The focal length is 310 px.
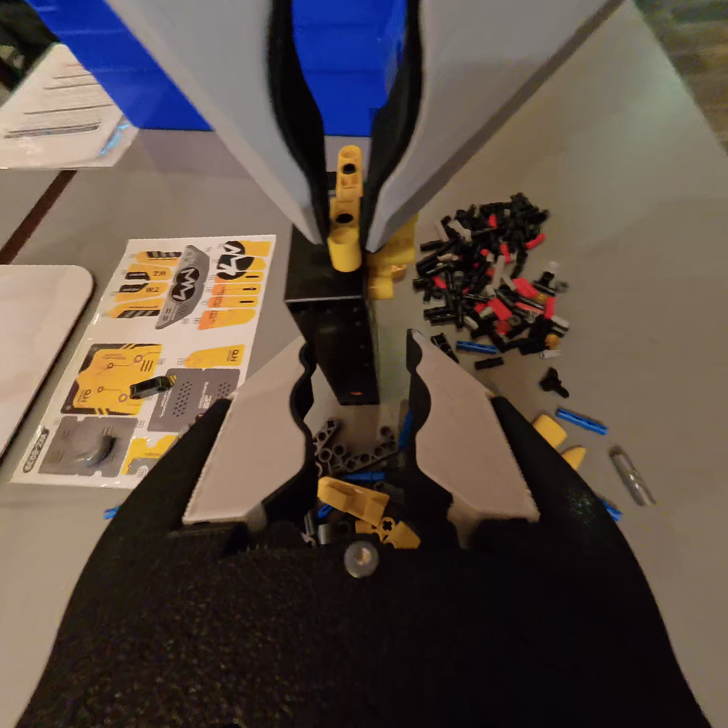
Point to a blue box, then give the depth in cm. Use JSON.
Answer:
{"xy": [346, 59], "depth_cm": 23.4}

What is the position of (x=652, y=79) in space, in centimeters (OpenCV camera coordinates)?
(27.2, -26.8, 28.8)

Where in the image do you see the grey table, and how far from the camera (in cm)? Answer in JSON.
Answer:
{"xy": [590, 197], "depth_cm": 23.4}

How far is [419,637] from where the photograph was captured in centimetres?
4.3

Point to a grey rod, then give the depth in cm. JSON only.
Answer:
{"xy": [630, 474], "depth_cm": 14.8}

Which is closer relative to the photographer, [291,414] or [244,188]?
[291,414]

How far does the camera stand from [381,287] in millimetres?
97

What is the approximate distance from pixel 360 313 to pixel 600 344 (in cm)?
17.1

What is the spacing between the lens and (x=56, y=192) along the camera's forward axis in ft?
0.976

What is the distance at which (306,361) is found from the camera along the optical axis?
4.44 inches

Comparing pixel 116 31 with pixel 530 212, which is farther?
pixel 116 31

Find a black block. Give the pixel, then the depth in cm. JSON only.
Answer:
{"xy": [334, 311], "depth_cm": 9.1}

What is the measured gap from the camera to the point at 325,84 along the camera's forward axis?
25.4 centimetres

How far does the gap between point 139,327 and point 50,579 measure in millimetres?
151

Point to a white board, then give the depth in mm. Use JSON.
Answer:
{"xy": [35, 334], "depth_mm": 221}

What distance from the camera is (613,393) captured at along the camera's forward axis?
0.171m

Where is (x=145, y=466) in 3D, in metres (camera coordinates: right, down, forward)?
(-0.127, 0.060, 0.177)

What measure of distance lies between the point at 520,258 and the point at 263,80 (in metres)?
0.213

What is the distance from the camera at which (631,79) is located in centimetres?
29.1

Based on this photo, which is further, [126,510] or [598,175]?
[598,175]

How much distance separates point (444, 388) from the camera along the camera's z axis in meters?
0.098

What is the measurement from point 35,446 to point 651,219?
1.438 ft

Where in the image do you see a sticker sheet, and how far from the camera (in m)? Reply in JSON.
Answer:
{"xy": [157, 354], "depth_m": 0.209}
